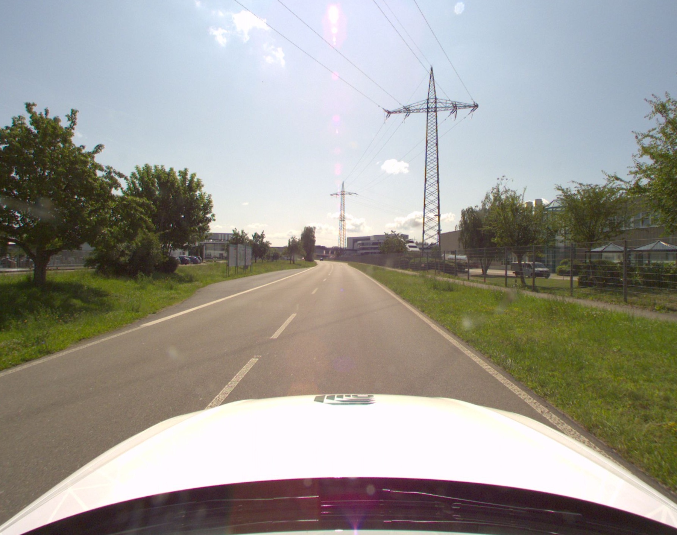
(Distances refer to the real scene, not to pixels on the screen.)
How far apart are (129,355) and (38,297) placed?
7317 millimetres

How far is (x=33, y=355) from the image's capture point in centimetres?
584

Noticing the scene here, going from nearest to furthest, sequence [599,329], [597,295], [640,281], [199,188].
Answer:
[599,329] < [597,295] < [640,281] < [199,188]

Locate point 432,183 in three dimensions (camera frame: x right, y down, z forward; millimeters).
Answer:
(16234, -14360, 62510)

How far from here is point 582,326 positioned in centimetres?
771

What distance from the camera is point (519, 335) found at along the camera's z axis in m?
6.71

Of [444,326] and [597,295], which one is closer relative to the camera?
[444,326]

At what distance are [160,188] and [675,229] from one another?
25.3 metres

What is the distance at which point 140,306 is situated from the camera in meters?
10.8

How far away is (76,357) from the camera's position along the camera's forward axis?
5.87m

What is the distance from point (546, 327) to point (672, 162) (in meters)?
7.86

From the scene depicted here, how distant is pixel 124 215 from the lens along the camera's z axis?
1189 centimetres

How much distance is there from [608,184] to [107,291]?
2131cm

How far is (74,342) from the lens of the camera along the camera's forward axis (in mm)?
6923

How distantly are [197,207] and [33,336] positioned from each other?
1821cm

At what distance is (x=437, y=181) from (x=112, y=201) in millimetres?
59676

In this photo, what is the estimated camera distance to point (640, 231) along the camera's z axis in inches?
607

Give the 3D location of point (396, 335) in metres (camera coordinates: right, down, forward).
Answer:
(1.13, 1.31, 7.20)

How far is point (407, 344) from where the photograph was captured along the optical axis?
6.46 metres

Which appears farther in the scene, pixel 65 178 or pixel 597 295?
pixel 597 295

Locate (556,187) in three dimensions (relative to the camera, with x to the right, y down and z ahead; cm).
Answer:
(953, -347, 1584)

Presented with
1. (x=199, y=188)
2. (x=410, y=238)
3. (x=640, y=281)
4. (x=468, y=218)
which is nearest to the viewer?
(x=640, y=281)

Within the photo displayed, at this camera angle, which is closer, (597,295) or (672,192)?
(672,192)
